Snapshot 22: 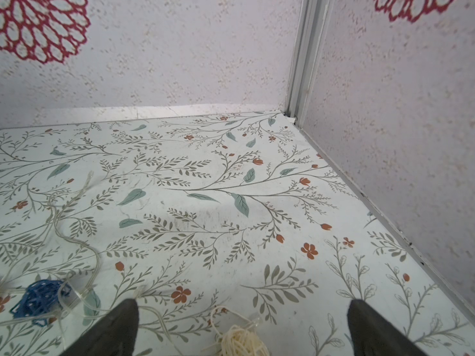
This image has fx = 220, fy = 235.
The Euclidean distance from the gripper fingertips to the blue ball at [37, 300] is 6.3 inches.
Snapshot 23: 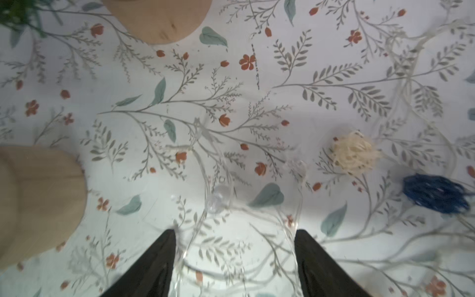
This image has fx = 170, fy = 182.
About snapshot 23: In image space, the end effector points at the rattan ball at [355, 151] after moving up.
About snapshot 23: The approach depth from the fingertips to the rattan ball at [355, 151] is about 2.3 inches.
